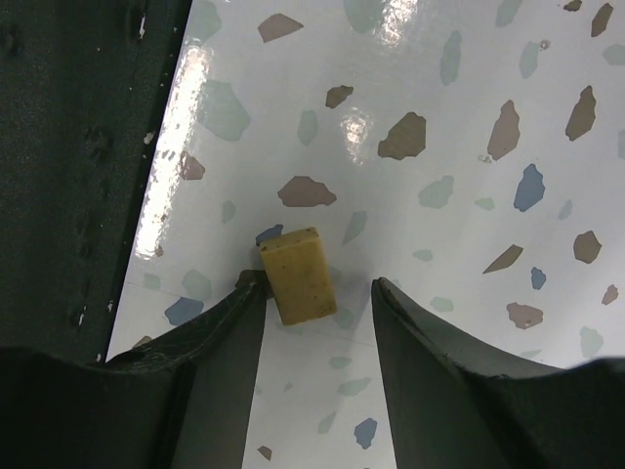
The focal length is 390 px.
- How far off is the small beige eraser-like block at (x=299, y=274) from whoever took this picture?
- 137 mm
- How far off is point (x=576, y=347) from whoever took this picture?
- 185 mm
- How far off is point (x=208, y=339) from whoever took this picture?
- 87 mm
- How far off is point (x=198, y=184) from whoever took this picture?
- 136 mm
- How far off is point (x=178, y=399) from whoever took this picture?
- 62 mm
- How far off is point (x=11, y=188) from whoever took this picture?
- 125 mm
